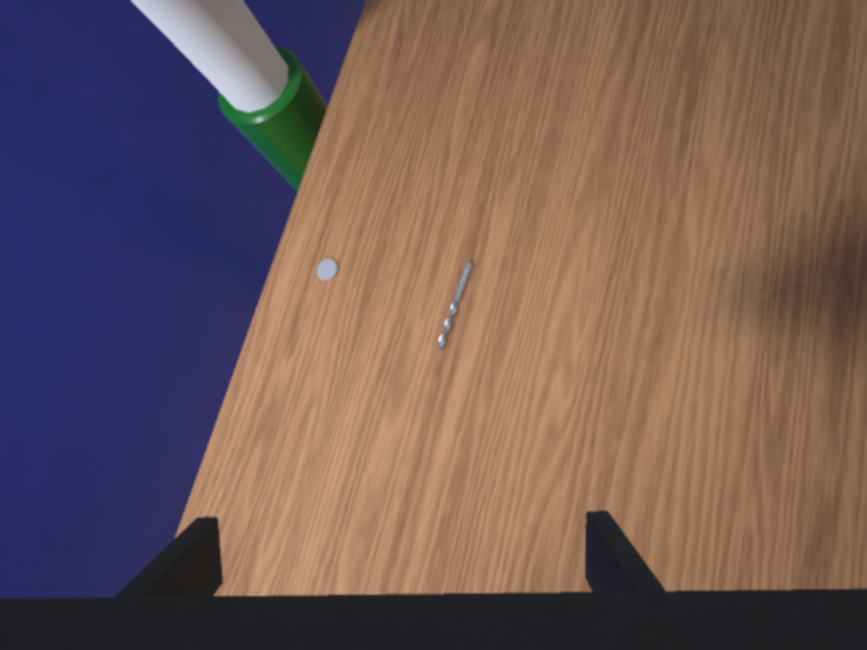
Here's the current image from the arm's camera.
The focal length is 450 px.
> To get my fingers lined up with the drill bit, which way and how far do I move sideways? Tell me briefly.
Roughly 1.8 centimetres to the right for the drill bit.
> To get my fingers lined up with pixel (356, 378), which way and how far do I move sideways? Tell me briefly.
Roughly 5.8 centimetres to the left for pixel (356, 378).
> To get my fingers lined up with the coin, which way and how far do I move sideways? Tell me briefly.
Roughly 8.9 centimetres to the left for the coin.
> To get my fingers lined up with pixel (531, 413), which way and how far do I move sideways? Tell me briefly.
Roughly 7.1 centimetres to the right for pixel (531, 413).
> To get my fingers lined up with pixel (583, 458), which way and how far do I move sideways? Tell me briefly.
Roughly 10.2 centimetres to the right for pixel (583, 458).
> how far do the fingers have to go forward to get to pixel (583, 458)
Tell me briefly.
Roughly 20.3 centimetres.
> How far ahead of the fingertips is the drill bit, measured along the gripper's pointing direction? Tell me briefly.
About 25.6 centimetres along the axis.
